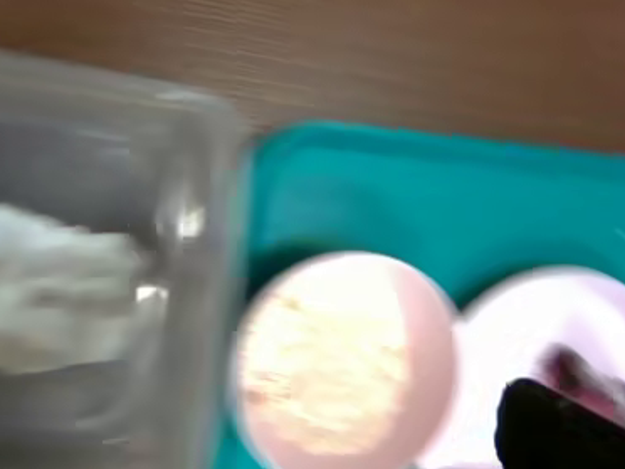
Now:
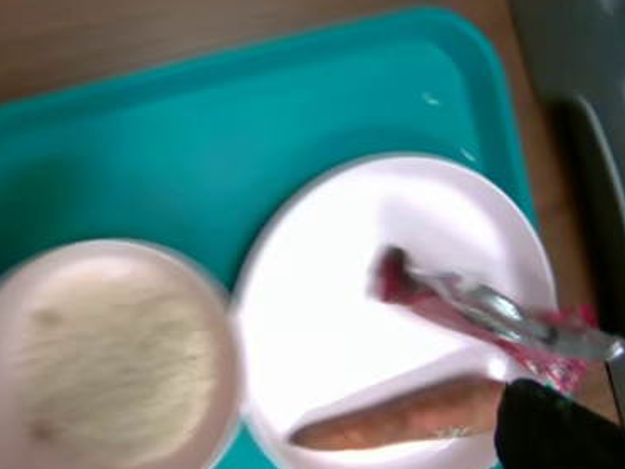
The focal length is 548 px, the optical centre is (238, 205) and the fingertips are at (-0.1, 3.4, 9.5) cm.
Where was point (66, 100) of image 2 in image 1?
[370, 134]
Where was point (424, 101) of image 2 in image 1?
[621, 237]
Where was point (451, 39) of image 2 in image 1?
out of view
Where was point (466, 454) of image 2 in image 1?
out of view
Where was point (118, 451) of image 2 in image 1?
[313, 434]
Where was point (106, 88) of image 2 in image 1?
[395, 136]
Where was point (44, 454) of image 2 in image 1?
[252, 413]
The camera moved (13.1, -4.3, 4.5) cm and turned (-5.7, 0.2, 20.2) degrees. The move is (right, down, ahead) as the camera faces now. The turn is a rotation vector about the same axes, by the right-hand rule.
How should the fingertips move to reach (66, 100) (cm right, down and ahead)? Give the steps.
In image 1: (370, 134)
Lens distortion: small
Corrected for the turn = (370, 134) rotated by (5.7, -0.2, -20.2) degrees = (328, 37)
Disparity in x = 328 − 66 = 262 px
Pixels from centre = 328 − 238 = 90 px
Depth = (focal length × move right − pixels from centre × move ahead) ÷ disparity = (548 × 13.1 − 90 × 4.5) ÷ 262 = (7178.8 − 405) ÷ 262 = 6773.8 ÷ 262 = 25.9 cm
Right of the camera = (x − centre x) × depth ÷ focal length = (66 − 238) × 25.9 ÷ 548 = -8.1 cm
Down from the camera = (y − centre y) × depth ÷ focal length = (100 − 205) × 25.9 ÷ 548 = -5.0 cm
From the fingertips = (right, down, depth) − fingertips = (-8.1, -5.0, 25.9) − (-0.1, 3.4, 9.5) = (-8.0, -8.4, 16.4) cm
If I closed now, would that point be between the fingertips? no
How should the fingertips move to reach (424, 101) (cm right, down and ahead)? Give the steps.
In image 1: (621, 237)
Lens distortion: small
Corrected for the turn = (621, 237) rotated by (5.7, -0.2, -20.2) degrees = (600, 48)
Disparity in x = 600 − 424 = 176 px
Pixels from centre = 600 − 238 = 362 px
Depth = (focal length × move right − pixels from centre × move ahead) ÷ disparity = (548 × 13.1 − 362 × 4.5) ÷ 176 = (7178.8 − 1629) ÷ 176 = 5549.8 ÷ 176 = 31.5 cm
Right of the camera = (x − centre x) × depth ÷ focal length = (424 − 238) × 31.5 ÷ 548 = 10.7 cm
Down from the camera = (y − centre y) × depth ÷ focal length = (101 − 205) × 31.5 ÷ 548 = -6.0 cm
From the fingertips = (right, down, depth) − fingertips = (10.7, -6.0, 31.5) − (-0.1, 3.4, 9.5) = (10.8, -9.4, 22.0) cm
If I closed now, would that point be between the fingertips? no
